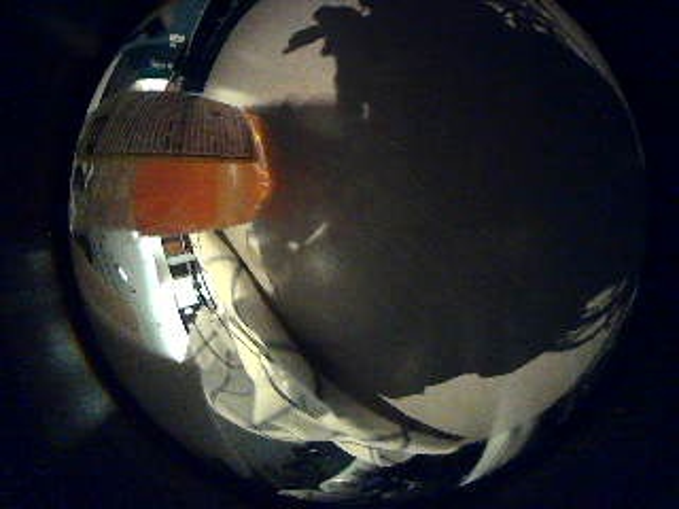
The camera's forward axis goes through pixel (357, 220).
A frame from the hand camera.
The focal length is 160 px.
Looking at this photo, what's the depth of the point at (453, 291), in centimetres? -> ~3.5 cm
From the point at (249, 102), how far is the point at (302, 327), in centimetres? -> ~14.1 cm
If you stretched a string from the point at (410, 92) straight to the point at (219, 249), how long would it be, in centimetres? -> ~15.0 cm
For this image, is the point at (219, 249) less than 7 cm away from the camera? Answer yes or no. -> no
